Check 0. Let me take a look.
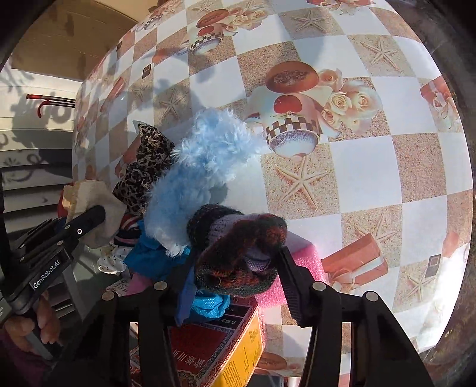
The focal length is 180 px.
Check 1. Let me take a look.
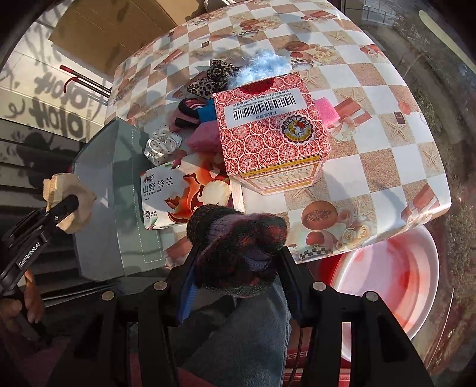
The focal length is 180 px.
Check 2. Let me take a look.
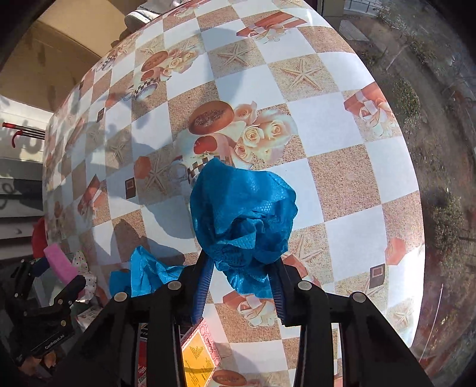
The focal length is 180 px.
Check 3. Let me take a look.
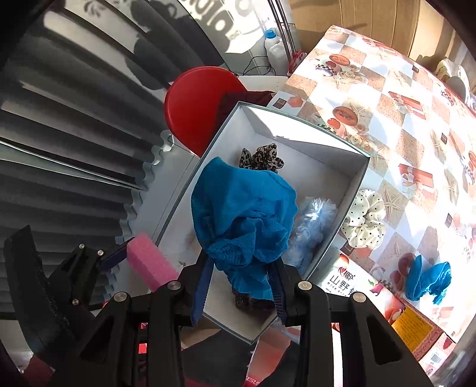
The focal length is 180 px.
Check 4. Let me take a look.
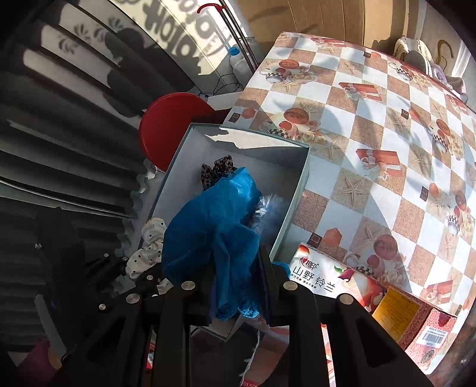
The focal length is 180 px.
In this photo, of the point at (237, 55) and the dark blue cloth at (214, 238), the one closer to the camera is the dark blue cloth at (214, 238).
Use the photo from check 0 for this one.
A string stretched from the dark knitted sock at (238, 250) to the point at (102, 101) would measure 0.426 m.
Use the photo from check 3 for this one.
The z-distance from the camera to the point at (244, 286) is 0.117 m.
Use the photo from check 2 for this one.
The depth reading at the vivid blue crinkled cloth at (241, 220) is 0.089 m.
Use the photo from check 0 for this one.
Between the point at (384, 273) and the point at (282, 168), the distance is 0.148 m.
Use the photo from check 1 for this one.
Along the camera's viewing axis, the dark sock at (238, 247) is 0.095 m out.
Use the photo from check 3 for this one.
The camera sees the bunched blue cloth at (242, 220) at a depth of 0.092 m.
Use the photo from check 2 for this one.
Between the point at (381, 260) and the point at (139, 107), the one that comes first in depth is the point at (381, 260).
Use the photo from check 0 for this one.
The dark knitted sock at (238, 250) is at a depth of 0.094 m.
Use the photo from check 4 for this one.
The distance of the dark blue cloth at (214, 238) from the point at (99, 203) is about 1.152 m.
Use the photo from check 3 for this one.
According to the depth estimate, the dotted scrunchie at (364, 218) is 0.222 m from the camera.
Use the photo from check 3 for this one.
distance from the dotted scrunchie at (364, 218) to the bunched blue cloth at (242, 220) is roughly 0.222 m
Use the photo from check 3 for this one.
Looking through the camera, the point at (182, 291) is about 0.074 m away.
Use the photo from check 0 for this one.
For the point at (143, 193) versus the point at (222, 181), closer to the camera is the point at (222, 181).
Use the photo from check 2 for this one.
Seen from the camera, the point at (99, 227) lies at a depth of 0.224 m.
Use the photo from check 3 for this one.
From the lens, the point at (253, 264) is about 0.103 m away.
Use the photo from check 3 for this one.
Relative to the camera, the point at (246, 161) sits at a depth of 0.299 m.
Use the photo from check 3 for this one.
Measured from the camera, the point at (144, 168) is 1.099 m away.
